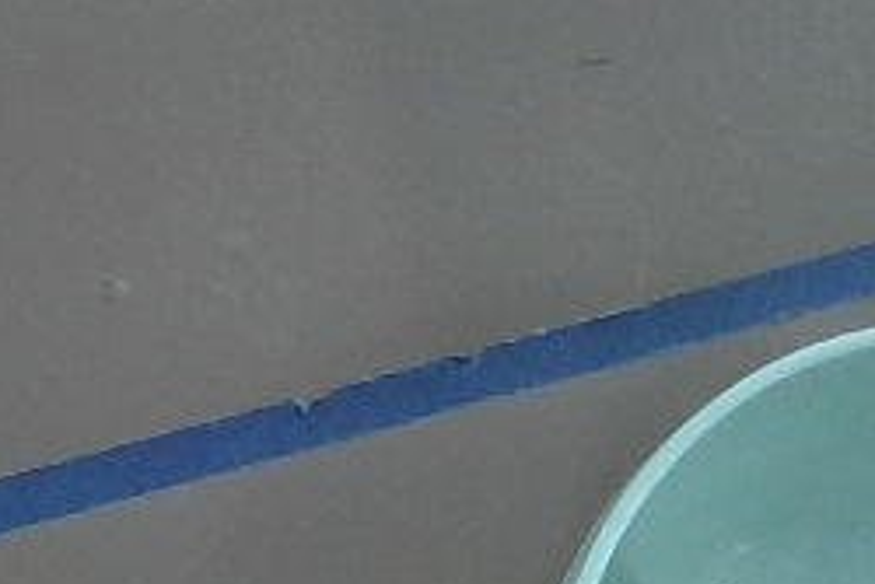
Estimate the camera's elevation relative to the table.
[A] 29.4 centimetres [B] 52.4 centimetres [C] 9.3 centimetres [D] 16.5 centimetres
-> [A]
